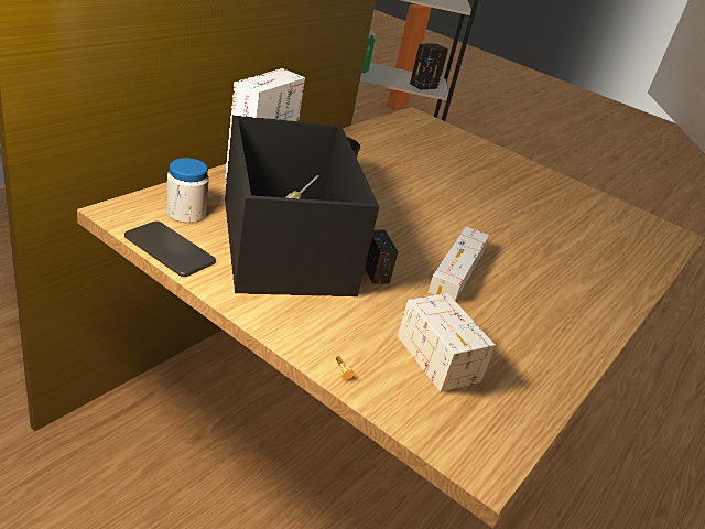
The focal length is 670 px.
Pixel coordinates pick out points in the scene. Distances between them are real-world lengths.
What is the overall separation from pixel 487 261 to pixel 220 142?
0.760 meters

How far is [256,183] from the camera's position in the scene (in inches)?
50.00

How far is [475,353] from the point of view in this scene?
93.0 cm

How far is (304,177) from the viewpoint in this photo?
4.213ft

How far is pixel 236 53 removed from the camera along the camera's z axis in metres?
1.561

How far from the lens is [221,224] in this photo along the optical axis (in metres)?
1.207

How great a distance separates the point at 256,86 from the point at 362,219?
0.394m

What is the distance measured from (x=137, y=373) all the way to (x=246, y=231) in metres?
1.012

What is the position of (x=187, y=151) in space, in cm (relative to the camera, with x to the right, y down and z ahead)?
(-38.9, -26.7, 158.7)

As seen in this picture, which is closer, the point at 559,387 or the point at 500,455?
the point at 500,455

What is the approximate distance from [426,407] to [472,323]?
0.468 ft

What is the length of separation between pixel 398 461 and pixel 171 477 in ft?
1.892

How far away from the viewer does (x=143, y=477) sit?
1579 millimetres

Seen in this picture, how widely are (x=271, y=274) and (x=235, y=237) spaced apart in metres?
0.091

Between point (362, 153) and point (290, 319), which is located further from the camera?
point (362, 153)

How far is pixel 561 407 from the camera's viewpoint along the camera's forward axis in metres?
0.969

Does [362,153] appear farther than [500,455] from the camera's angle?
Yes

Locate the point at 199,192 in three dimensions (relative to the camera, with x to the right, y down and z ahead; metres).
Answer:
(-0.263, -0.125, 1.159)

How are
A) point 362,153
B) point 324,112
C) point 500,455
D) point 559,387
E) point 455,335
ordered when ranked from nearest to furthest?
point 500,455 < point 455,335 < point 559,387 < point 362,153 < point 324,112

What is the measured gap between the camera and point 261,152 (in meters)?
1.236

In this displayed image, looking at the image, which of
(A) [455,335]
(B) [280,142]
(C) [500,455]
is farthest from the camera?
(B) [280,142]

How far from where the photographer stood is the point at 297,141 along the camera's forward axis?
1238mm

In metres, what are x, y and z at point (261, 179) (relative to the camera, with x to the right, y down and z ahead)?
(-0.171, -0.161, 1.267)
